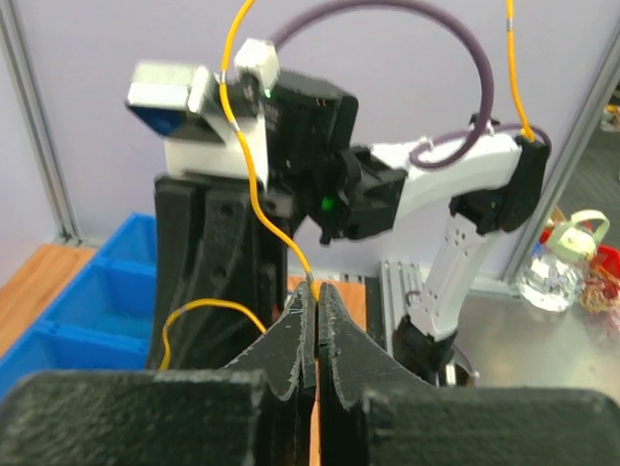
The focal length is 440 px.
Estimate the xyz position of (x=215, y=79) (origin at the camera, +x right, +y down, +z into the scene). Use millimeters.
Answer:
(-46, -75, 215)

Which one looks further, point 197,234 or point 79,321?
point 79,321

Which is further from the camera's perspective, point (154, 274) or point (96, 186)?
point (96, 186)

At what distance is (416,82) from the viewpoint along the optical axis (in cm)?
77.3

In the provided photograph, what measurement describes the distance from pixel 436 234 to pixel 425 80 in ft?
1.118

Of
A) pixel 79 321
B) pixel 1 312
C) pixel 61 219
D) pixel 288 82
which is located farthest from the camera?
pixel 61 219

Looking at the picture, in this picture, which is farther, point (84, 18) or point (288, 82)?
point (84, 18)

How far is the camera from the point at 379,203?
35.5 centimetres

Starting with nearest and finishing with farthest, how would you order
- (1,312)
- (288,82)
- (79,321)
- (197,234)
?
(197,234) → (288,82) → (79,321) → (1,312)

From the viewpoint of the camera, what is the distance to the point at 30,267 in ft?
2.911

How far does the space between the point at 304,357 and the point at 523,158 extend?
17.97 inches

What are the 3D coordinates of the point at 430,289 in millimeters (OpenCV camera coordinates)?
(175, 82, 625)

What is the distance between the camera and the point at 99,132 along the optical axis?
0.877 m

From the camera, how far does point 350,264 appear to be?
1.020 m

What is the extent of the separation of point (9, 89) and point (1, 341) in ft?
1.468

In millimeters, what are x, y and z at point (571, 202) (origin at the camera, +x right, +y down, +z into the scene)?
(1870, -216, 3049)

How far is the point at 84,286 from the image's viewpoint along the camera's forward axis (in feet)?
2.405

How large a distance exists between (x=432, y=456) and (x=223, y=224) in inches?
7.99

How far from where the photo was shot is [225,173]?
245mm

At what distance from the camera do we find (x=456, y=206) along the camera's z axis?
21.43 inches

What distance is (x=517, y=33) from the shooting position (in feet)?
2.327

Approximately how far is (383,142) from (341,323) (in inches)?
30.67

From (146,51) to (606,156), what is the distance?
13.876 ft
